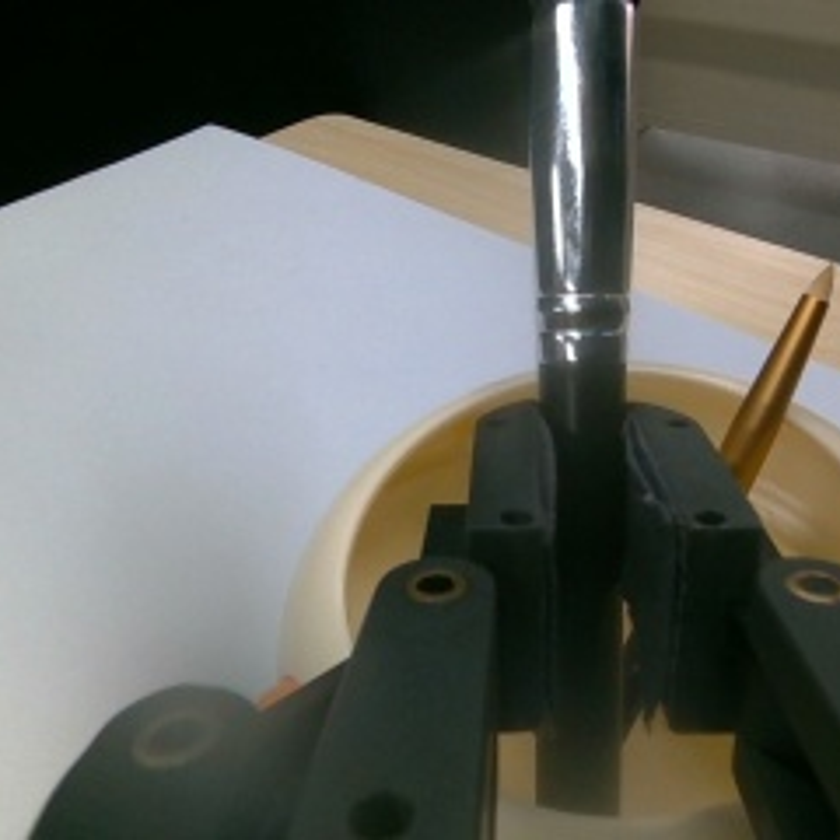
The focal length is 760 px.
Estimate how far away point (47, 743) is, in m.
0.20
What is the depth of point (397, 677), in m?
0.06
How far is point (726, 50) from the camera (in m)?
1.38
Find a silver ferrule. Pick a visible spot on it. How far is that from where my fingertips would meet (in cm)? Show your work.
Where the fingertips would meet: at (573, 476), depth ≈ 11.2 cm
Silver ferrule: at (600, 215), depth ≈ 8.2 cm
Forward = object depth - fingertip depth = 8.2 - 11.2 = -3.0 cm
Right of the fingertips ≈ 0.1 cm
Down from the fingertips ≈ -3.0 cm
Total distance = √(forward² + right² + down²) = √((-3.0)² + 0.1² + (-3.0)²) = 4.2 cm
